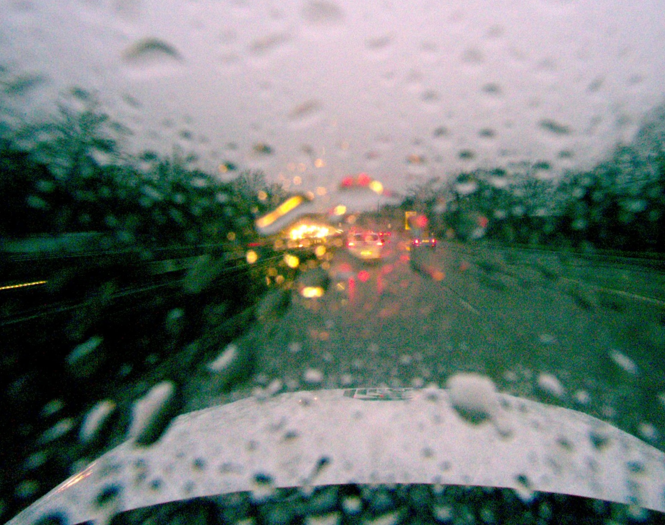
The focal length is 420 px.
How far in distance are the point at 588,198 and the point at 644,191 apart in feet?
15.5

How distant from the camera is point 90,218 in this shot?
34.9 metres

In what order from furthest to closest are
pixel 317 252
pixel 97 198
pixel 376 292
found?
pixel 97 198, pixel 317 252, pixel 376 292

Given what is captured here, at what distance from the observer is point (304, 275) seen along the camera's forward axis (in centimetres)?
1396

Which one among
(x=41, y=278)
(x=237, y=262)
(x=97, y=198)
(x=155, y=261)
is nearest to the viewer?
(x=41, y=278)

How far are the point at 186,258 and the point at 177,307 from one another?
36.7 inches

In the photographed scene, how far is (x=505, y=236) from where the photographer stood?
5132 centimetres

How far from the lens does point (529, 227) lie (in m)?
48.3

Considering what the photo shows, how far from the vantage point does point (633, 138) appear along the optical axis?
3046cm

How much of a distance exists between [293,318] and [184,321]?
1.83 m

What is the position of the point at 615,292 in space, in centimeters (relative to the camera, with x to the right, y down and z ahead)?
(666, 70, 928)

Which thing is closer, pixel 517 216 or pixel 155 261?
pixel 155 261

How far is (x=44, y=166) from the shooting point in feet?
97.6

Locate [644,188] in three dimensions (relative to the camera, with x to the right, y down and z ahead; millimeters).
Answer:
(26633, -6193, 32781)

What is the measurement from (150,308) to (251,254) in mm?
5958

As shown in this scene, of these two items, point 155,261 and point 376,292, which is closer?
point 155,261

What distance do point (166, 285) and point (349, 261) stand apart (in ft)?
41.0

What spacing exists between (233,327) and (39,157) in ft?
99.1

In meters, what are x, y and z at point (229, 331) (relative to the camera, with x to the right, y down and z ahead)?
(-1.57, 1.04, 6.76)

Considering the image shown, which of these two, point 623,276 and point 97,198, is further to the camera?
point 97,198

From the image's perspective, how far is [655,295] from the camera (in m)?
8.69

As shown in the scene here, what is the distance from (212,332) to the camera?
6.57 metres

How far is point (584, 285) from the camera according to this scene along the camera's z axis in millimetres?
10572
